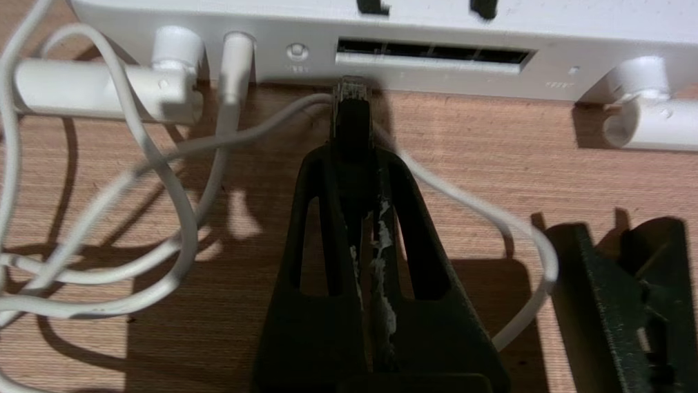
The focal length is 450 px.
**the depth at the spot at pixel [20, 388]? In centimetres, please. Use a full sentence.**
The z-distance from the camera to the spot at pixel [20, 388] is 10.2 centimetres.

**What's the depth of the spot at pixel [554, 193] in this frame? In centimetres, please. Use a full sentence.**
The spot at pixel [554, 193] is at a depth of 14.6 centimetres.

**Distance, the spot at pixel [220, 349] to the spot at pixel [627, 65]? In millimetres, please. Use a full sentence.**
The spot at pixel [220, 349] and the spot at pixel [627, 65] are 139 millimetres apart.

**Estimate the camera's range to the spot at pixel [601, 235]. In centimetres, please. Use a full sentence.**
In this image, the depth of the spot at pixel [601, 235] is roughly 14.3 centimetres.

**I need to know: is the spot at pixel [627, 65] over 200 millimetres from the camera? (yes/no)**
No.

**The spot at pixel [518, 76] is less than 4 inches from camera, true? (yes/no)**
No.

